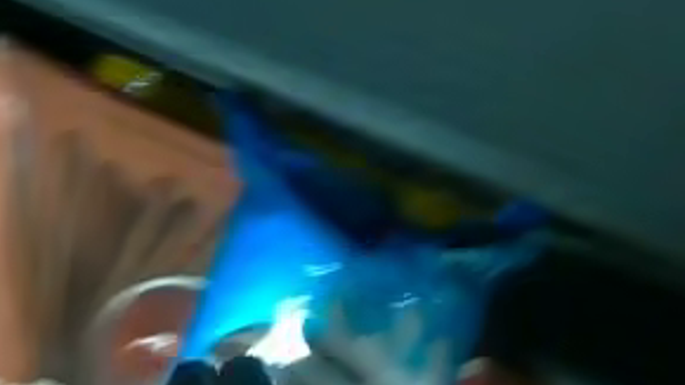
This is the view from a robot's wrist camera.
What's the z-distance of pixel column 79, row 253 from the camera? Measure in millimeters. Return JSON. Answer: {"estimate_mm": 149}
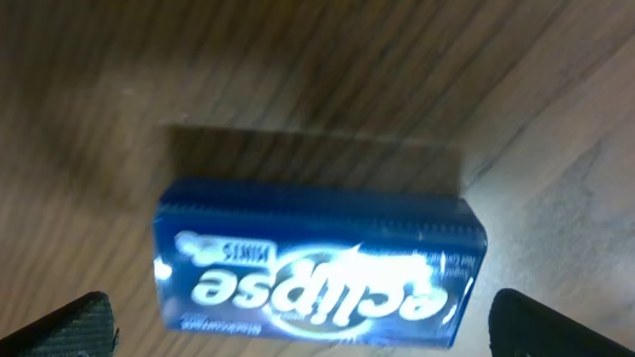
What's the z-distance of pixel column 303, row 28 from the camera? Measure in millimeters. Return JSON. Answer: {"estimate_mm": 90}
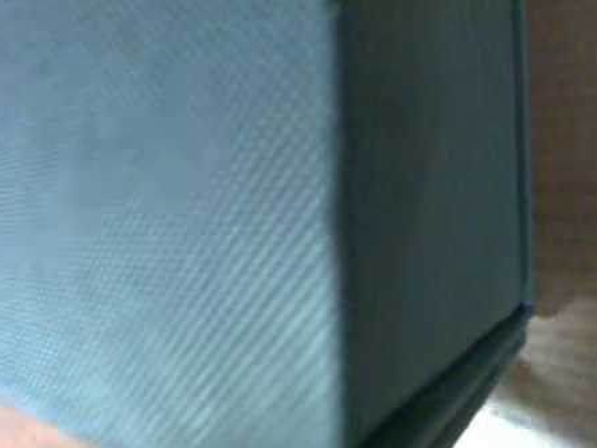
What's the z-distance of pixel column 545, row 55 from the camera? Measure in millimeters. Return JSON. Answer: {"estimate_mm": 95}
